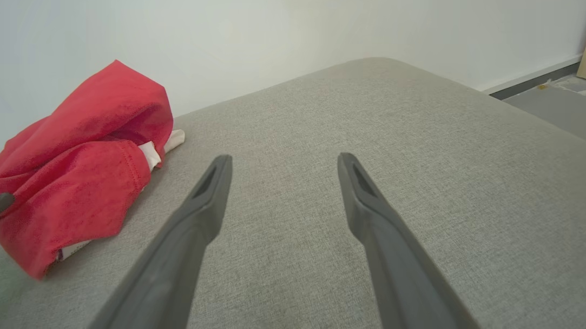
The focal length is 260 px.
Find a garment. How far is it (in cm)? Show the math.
Location: (83, 172)
Edge pixels: (13, 259), (140, 73)
Size in pixels = sqrt((140 - 13)^2 + (259 - 73)^2) = 225 px
True size: about 20.3 cm
Depth = focal length * true size / size in pixels = 260 * 20.3 / 225 = 23.5 cm
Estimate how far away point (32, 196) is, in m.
0.208
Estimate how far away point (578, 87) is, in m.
0.775
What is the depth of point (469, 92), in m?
0.316
